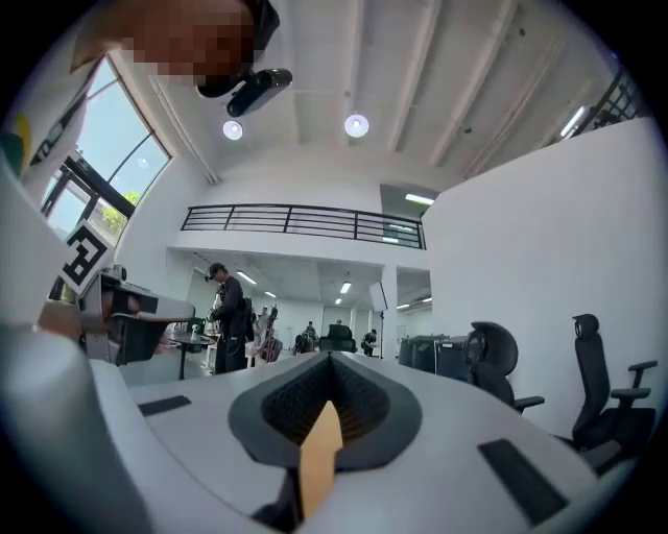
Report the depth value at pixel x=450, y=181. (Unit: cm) 417.5
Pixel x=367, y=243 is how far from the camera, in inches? 122.1
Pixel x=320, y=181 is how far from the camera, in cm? 388.2
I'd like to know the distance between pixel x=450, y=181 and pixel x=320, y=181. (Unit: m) 4.337
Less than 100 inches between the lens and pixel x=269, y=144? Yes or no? No
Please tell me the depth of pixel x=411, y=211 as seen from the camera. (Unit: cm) 557.7
